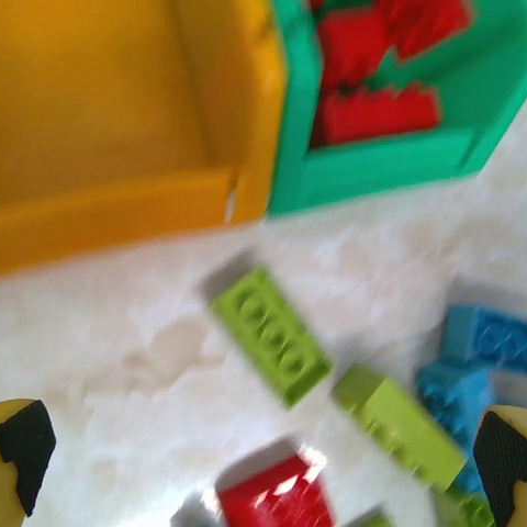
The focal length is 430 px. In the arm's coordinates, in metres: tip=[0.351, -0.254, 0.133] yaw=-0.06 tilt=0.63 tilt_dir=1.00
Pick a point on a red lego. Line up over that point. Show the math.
Red lego: pixel (283, 496)
Going straight down, the gripper lands at: (178, 359)
Offset right in the image ≈ 0.047 m
Offset up in the image ≈ -0.062 m
Image right, in the arm's axes = (cos(yaw), sin(yaw)) = (cos(-0.06), sin(-0.06)) = (0.998, -0.060)
Image up, in the arm's axes = (-sin(yaw), cos(yaw)) = (0.060, 0.998)
Move = offset right * image right + offset up * image up = 0.047 * (0.998, -0.060) + (-0.062) * (0.060, 0.998) = (0.043, -0.065) m
New position = tip + move = (0.351, -0.254) + (0.043, -0.065) = (0.394, -0.319) m
Length of the move = sqrt(0.043^2 + (-0.065)^2) = 0.078 m
Lined up already (within 0.02 m)? 0.078 >= 0.02, so no
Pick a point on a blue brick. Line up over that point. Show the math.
Blue brick: pixel (483, 335)
Going straight down, the gripper lands at: (178, 359)
Offset right in the image ≈ 0.159 m
Offset up in the image ≈ 0.010 m
Image right, in the arm's axes = (cos(yaw), sin(yaw)) = (cos(-0.06), sin(-0.06)) = (0.998, -0.060)
Image up, in the arm's axes = (-sin(yaw), cos(yaw)) = (0.060, 0.998)
Move = offset right * image right + offset up * image up = 0.159 * (0.998, -0.060) + 0.010 * (0.060, 0.998) = (0.159, 0.000) m
New position = tip + move = (0.351, -0.254) + (0.159, 0.000) = (0.510, -0.254) m
Length of the move = sqrt(0.159^2 + 0.000^2) = 0.159 m
Lined up already (within 0.02 m)? 0.159 >= 0.02, so no
